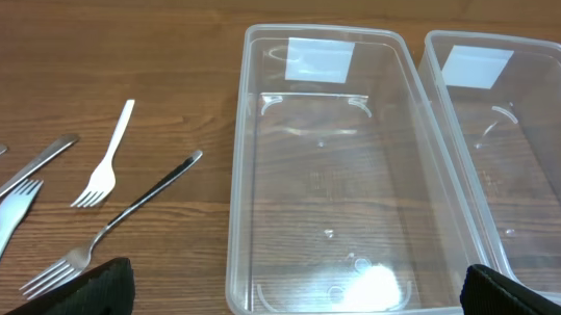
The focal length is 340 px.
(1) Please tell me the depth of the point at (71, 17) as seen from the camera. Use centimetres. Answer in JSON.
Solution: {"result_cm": 54.8}
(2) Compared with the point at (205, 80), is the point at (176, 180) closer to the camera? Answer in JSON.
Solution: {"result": true}
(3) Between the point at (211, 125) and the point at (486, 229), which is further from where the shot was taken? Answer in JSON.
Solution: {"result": "point at (211, 125)"}
